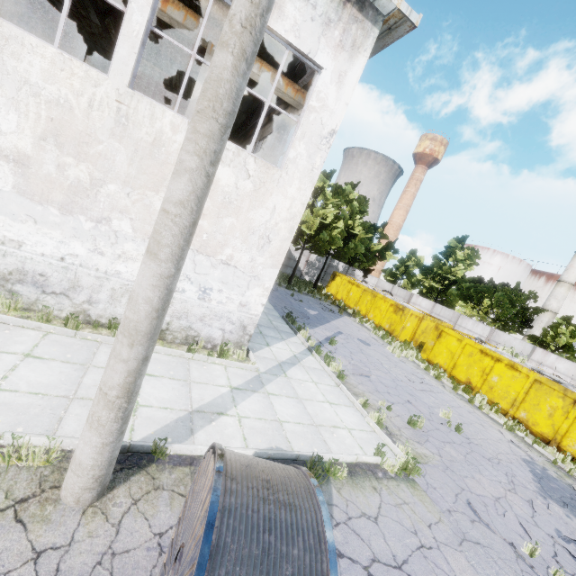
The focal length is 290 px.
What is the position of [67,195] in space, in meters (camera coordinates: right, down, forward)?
(-4.72, -1.98, 6.18)

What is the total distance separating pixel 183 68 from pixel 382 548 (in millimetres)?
20976

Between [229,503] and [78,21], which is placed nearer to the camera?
[229,503]

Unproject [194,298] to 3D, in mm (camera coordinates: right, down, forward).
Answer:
(-2513, 279, 7770)

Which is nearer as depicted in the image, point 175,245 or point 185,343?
point 175,245

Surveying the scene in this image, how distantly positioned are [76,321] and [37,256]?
1.63 m

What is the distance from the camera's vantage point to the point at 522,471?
9.20 metres

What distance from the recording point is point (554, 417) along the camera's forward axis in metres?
12.6

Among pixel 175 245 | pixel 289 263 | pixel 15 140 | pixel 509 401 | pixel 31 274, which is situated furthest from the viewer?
pixel 289 263

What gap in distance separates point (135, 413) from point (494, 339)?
25493 millimetres

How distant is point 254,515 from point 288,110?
13.2m

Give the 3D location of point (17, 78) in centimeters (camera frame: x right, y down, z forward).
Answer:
(-507, -392, 539)

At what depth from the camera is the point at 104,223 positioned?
655cm

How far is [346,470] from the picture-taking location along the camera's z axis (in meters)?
5.52

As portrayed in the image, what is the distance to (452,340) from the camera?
17625 millimetres

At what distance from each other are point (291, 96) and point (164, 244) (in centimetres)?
925

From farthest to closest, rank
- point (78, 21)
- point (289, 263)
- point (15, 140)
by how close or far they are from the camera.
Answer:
point (289, 263) → point (78, 21) → point (15, 140)

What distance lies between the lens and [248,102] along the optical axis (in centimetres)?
1656

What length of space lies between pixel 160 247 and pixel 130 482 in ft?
10.9

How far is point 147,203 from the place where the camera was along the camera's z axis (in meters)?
6.72

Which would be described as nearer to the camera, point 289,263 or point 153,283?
point 153,283

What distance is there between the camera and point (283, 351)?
1058cm

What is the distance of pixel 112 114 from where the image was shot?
6.02 m
